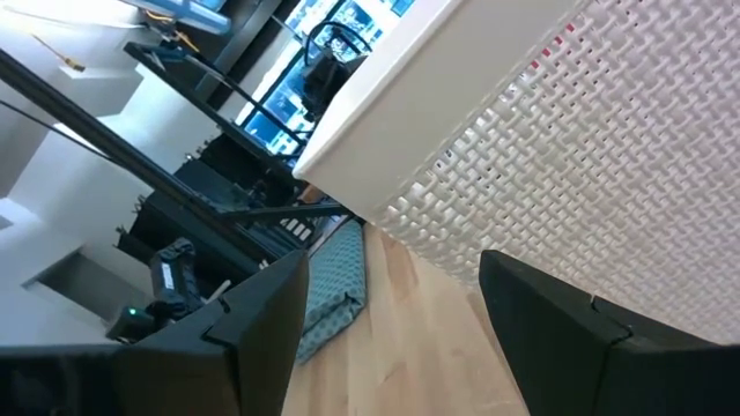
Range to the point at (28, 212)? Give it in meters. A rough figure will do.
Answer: 2.39 m.
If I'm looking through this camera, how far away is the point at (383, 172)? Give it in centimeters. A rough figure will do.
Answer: 10 cm.
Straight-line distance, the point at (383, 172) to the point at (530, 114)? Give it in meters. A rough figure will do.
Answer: 0.04 m.
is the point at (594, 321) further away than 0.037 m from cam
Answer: Yes.
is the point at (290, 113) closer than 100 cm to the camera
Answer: No.
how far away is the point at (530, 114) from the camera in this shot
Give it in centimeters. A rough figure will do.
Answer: 10 cm.
